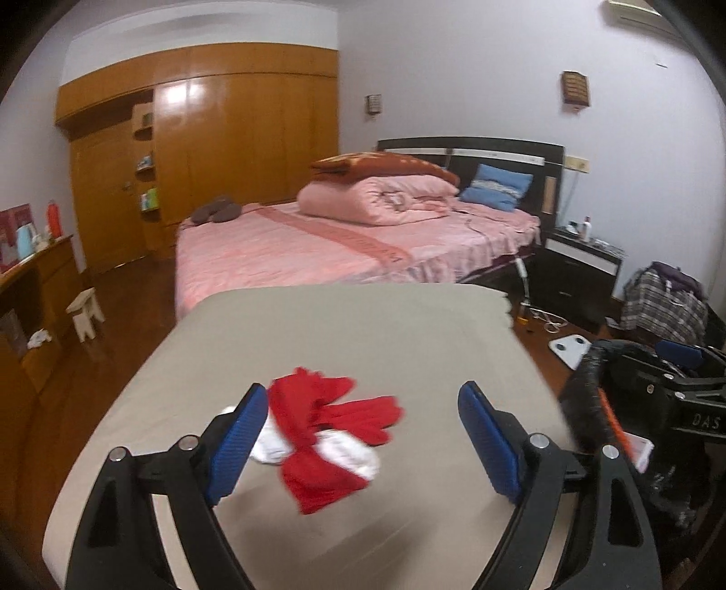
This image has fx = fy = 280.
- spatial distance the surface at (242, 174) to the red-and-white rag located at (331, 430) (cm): 323.5
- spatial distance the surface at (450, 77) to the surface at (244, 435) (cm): 266.2
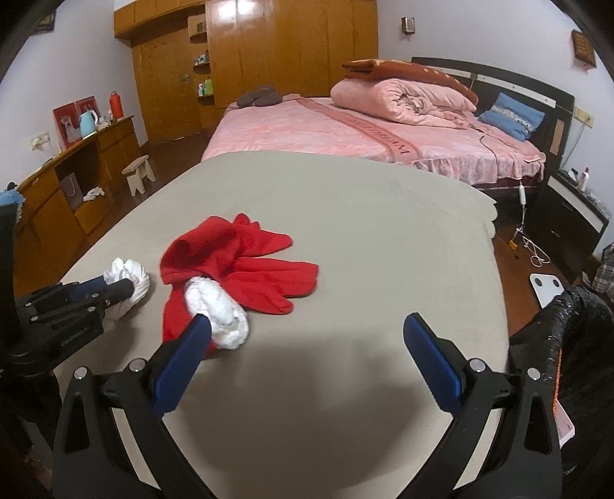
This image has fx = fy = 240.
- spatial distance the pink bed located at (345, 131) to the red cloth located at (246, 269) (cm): 78.1
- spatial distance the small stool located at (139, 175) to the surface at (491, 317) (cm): 219.5
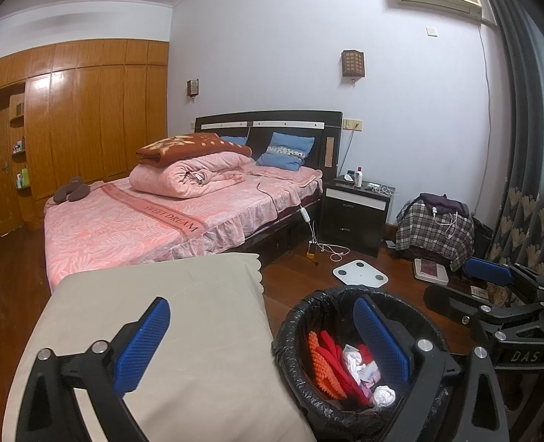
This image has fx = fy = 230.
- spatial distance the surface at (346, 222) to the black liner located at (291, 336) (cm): 138.7
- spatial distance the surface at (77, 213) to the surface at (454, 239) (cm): 249.8
